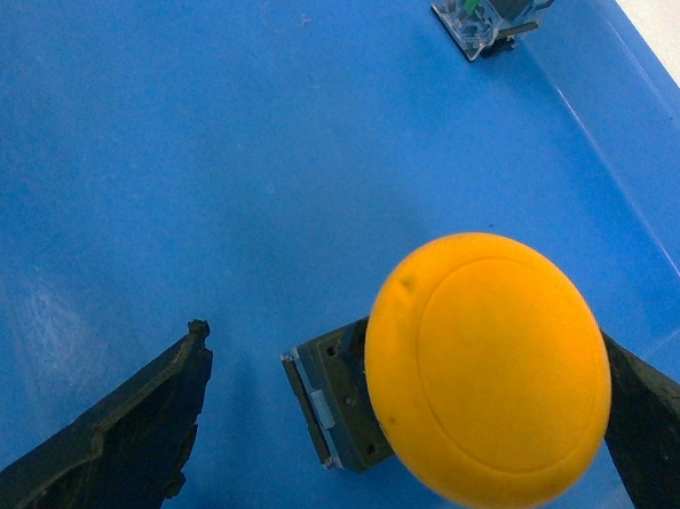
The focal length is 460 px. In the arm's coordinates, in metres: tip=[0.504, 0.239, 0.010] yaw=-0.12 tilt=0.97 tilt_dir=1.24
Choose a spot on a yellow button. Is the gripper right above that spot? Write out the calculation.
Yellow button: at (488, 365)
Going straight down, the gripper lands at: (394, 346)
Error right in the picture ≈ -0.003 m
Error up in the picture ≈ -0.010 m
Picture right, in the arm's axes = (cos(yaw), sin(yaw)) = (cos(-0.12), sin(-0.12)) = (0.993, -0.120)
Picture up, in the arm's axes = (-sin(yaw), cos(yaw)) = (0.120, 0.993)
Move = error right × picture right + error up × picture up = -0.003 × (0.993, -0.120) + (-0.010) × (0.120, 0.993) = (-0.004, -0.010) m
Target = tip + move = (0.504, 0.239) + (-0.004, -0.010) = (0.500, 0.229) m
Length of the move = √((-0.004)² + (-0.010)²) = 0.011 m
Lined up (within 0.02 m)? 0.011 < 0.02, so yes
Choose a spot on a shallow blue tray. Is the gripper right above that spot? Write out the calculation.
Shallow blue tray: at (223, 142)
Going straight down, the gripper lands at: (394, 346)
Error right in the picture ≈ -0.044 m
Error up in the picture ≈ 0.066 m
Picture right, in the arm's axes = (cos(yaw), sin(yaw)) = (cos(-0.12), sin(-0.12)) = (0.993, -0.120)
Picture up, in the arm's axes = (-sin(yaw), cos(yaw)) = (0.120, 0.993)
Move = error right × picture right + error up × picture up = -0.044 × (0.993, -0.120) + 0.066 × (0.120, 0.993) = (-0.036, 0.071) m
Target = tip + move = (0.504, 0.239) + (-0.036, 0.071) = (0.468, 0.310) m
Length of the move = √((-0.036)² + 0.071²) = 0.080 m
Lined up (within 0.02 m)? 0.080 ≥ 0.02, so no
